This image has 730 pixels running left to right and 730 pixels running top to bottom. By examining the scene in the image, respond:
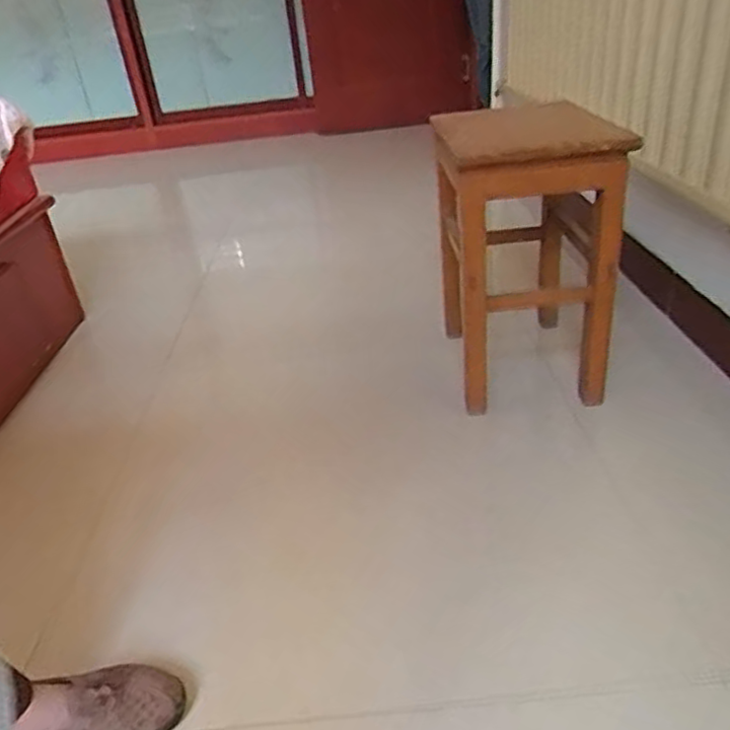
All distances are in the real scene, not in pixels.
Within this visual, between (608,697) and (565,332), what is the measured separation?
76.1 centimetres

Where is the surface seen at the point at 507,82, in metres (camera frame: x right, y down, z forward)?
(0.374, -0.740, 1.662)

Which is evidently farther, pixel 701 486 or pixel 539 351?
pixel 539 351

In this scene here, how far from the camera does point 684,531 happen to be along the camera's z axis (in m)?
1.17

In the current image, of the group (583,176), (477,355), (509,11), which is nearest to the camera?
(583,176)

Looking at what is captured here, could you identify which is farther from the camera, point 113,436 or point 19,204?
point 19,204

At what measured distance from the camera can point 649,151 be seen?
3.491 feet

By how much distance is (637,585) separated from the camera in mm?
1266

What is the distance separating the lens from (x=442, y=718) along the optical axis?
0.66 metres

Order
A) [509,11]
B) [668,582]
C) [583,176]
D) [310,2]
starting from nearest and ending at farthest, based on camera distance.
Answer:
[583,176] → [668,582] → [509,11] → [310,2]

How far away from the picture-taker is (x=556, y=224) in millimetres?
1095

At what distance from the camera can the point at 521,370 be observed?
1338 millimetres

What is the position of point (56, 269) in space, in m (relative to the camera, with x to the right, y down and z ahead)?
(-0.677, -0.210, 1.389)

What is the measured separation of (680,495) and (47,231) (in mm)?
1396

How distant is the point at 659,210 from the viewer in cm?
121.7

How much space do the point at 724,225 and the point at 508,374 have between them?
0.51m

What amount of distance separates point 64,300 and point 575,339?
3.515ft

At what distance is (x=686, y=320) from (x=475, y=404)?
45.1 cm

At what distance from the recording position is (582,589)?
4.574 feet

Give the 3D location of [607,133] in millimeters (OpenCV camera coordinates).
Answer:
(363, -347, 948)

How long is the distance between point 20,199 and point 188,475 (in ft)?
2.19

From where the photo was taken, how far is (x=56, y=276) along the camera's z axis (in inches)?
54.18

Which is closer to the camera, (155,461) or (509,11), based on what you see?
(155,461)
